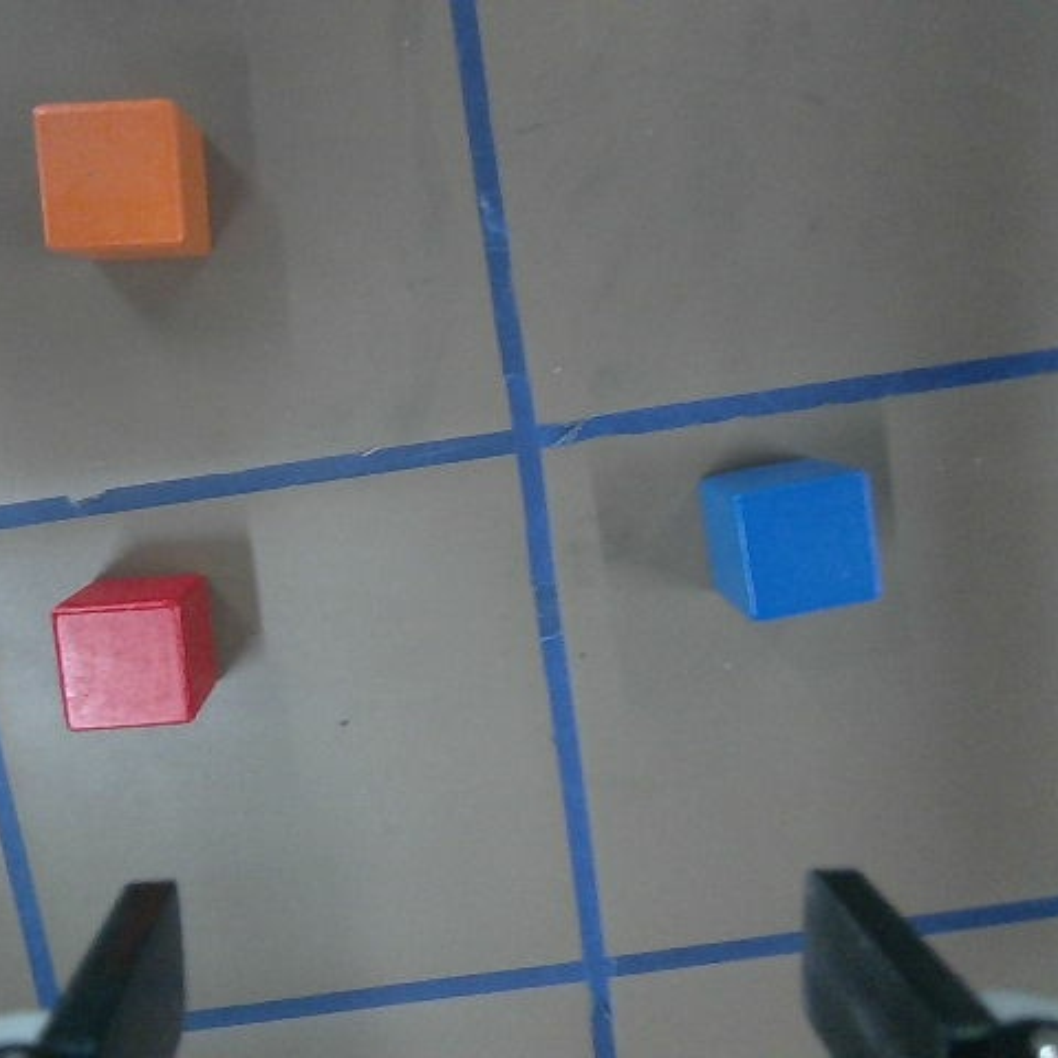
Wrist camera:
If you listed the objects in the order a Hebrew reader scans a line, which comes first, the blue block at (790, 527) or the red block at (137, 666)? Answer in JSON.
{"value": "the blue block"}
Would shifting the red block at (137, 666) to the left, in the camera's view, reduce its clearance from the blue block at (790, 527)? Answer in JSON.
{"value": "no"}
